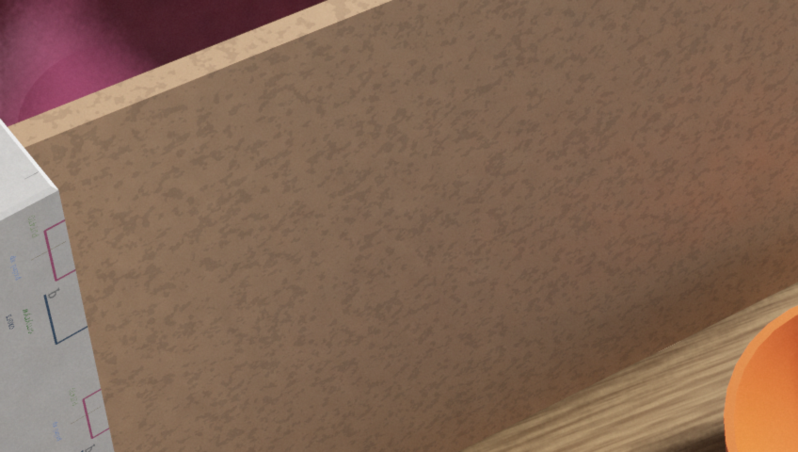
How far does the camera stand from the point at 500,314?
549mm

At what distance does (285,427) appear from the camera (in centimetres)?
53.1

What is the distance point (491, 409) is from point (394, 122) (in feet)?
0.541

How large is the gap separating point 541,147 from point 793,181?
0.129 m

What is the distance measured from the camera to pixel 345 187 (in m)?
0.462

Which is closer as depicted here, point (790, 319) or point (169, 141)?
point (169, 141)

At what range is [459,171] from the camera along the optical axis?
0.484 m

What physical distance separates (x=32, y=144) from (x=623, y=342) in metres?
0.271

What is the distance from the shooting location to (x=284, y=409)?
523mm

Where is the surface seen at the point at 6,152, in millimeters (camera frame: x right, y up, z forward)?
(-65, 12, 298)

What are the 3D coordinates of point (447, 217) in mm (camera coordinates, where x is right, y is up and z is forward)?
(13, 2, 497)

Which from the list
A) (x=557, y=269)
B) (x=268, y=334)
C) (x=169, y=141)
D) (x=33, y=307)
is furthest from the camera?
(x=557, y=269)

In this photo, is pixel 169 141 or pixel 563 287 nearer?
pixel 169 141

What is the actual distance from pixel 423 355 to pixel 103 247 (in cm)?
14.3

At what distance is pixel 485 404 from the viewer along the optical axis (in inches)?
23.07

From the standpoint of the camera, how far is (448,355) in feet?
1.807

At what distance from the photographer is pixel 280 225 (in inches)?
18.06

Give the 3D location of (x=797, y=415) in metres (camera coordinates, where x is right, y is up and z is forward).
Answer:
(0.131, -0.062, 0.597)

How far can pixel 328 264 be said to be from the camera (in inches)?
18.99

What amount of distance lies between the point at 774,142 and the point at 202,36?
19.0 centimetres

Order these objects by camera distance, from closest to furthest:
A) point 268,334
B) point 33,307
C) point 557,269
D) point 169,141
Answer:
point 33,307 < point 169,141 < point 268,334 < point 557,269

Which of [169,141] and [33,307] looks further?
[169,141]

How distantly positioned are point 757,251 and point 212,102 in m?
0.260
